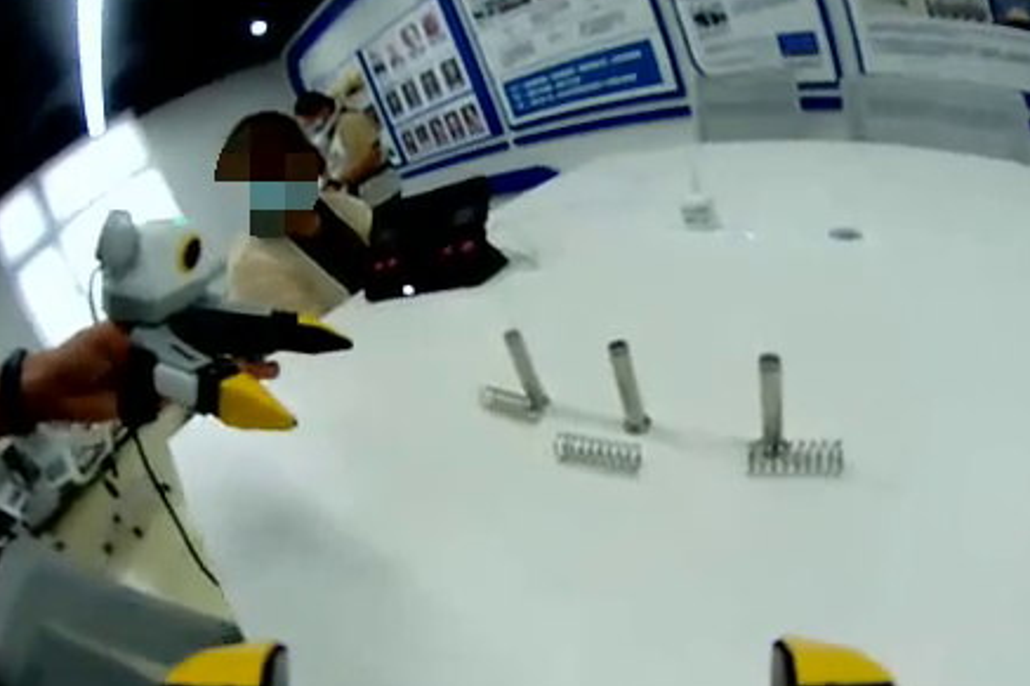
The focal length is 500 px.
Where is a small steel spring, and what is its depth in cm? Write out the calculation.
Position in the image: (609, 456)
Edges: (553, 447), (640, 460)
Apparent size = √((640 - 553)² + (460 - 447)²) = 88 px
Actual size ≈ 5.3 cm
Depth = focal length × actual size / apparent size = 500 × 5.3 / 88 = 30.1 cm
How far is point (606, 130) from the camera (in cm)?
224.5
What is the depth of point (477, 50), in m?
2.298
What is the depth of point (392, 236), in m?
0.662
